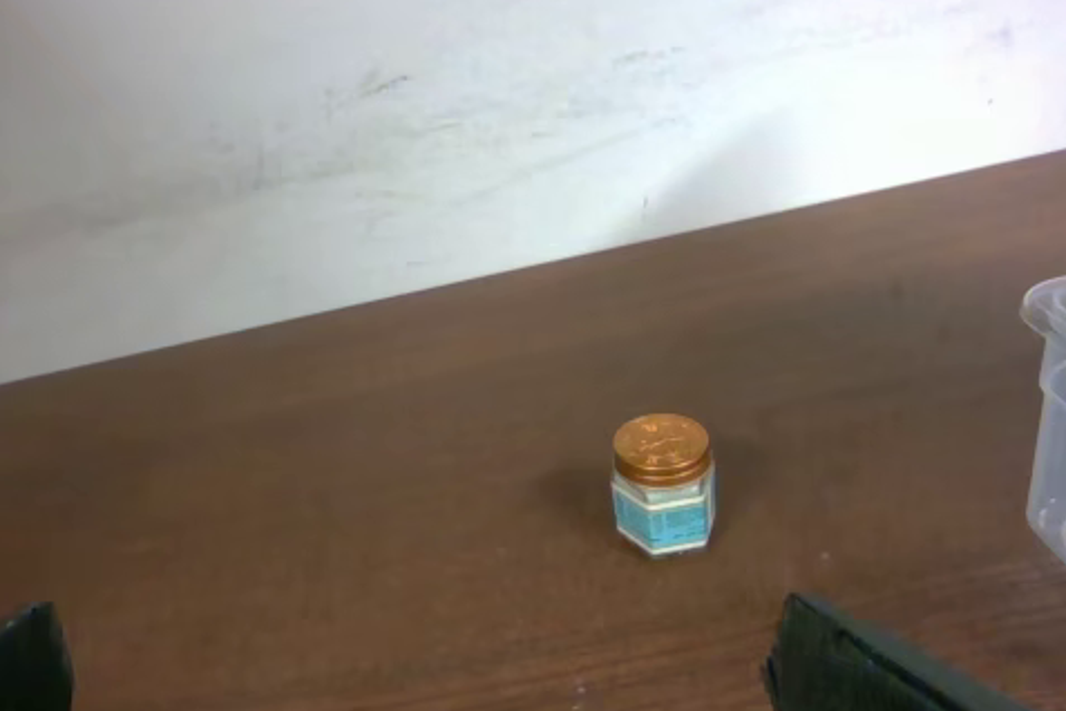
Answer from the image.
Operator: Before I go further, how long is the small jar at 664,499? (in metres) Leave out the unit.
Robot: 0.061
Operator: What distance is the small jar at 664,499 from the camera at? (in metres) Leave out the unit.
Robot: 0.300
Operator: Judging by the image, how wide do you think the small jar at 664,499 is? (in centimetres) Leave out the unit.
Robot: 4.1
